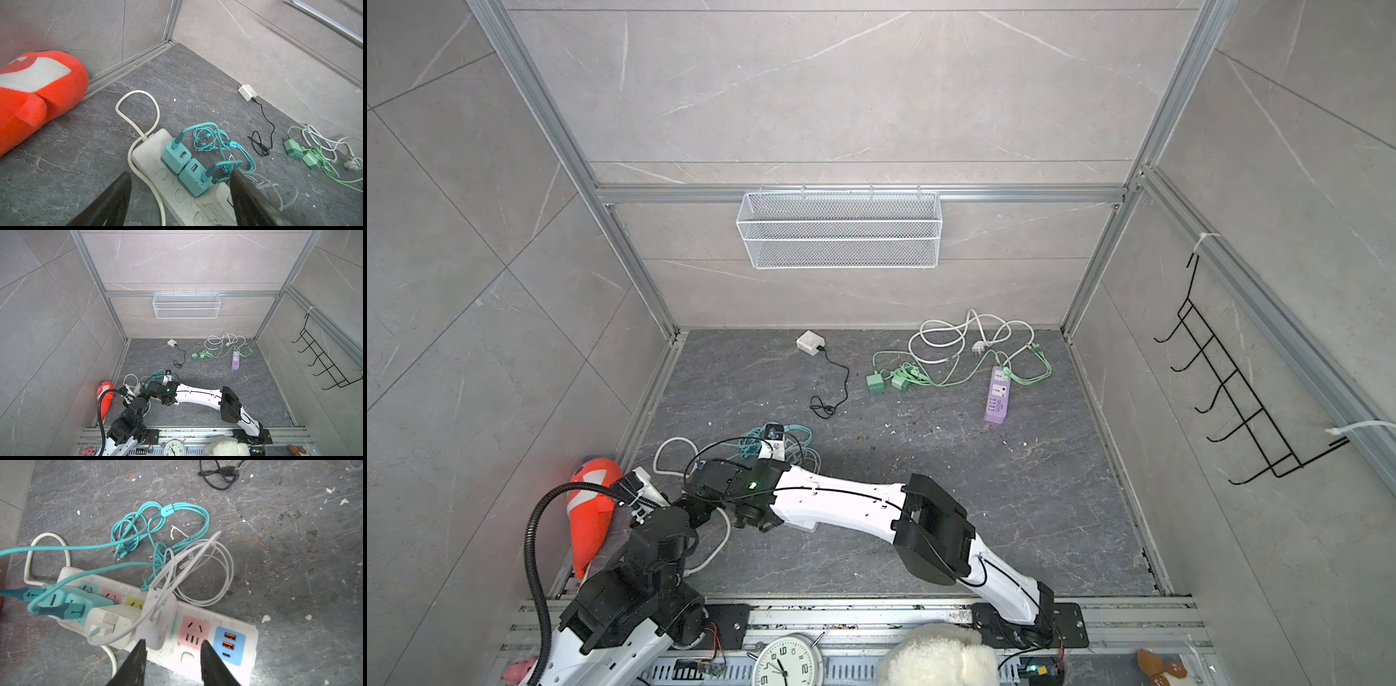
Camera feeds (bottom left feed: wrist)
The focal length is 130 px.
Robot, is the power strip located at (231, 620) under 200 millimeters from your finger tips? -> yes
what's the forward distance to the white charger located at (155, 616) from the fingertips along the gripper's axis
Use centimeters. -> 3.0 centimeters
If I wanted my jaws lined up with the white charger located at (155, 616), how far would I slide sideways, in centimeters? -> 1.7 centimeters left
